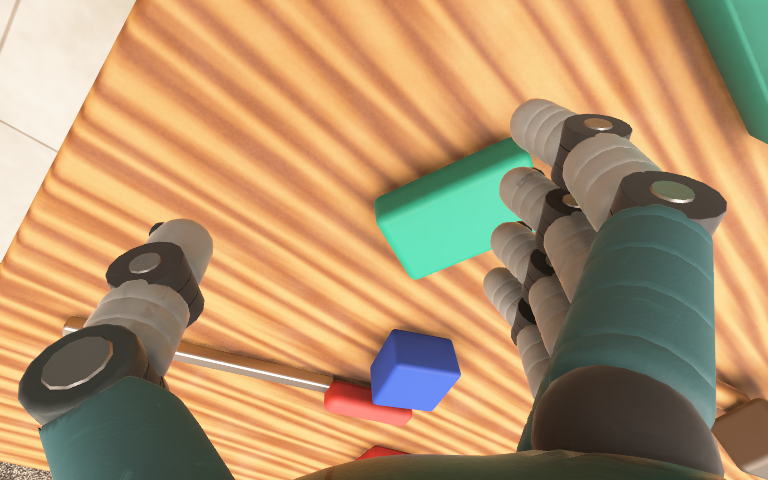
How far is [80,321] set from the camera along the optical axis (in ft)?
1.005

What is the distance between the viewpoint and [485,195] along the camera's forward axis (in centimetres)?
23.9

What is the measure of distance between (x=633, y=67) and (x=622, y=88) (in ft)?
0.039

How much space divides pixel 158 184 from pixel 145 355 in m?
0.185

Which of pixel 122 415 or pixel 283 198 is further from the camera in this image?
pixel 283 198

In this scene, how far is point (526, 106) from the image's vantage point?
0.392ft

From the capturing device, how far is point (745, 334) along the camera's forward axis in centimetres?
40.7

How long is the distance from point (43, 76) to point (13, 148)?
23.2cm

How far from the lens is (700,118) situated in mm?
254

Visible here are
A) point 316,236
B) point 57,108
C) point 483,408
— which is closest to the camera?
point 316,236

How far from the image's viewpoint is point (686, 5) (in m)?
0.213

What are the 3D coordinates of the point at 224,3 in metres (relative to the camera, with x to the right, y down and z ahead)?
(-0.076, -0.113, 0.193)

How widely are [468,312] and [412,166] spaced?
15.3 centimetres

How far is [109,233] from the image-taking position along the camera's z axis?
0.266 metres

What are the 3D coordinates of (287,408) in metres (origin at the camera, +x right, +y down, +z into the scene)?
(-0.099, 0.173, 0.414)

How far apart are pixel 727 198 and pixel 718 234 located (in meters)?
0.036

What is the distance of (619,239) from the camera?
6.7 centimetres

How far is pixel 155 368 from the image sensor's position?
10.0cm

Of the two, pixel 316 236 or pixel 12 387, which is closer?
pixel 316 236

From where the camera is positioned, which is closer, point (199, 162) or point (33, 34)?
point (199, 162)

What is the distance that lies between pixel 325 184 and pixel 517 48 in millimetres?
135

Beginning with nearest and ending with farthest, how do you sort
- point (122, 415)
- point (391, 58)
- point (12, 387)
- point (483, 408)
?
point (122, 415), point (391, 58), point (12, 387), point (483, 408)

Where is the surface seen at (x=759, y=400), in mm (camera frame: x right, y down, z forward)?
(392, 168, 421)
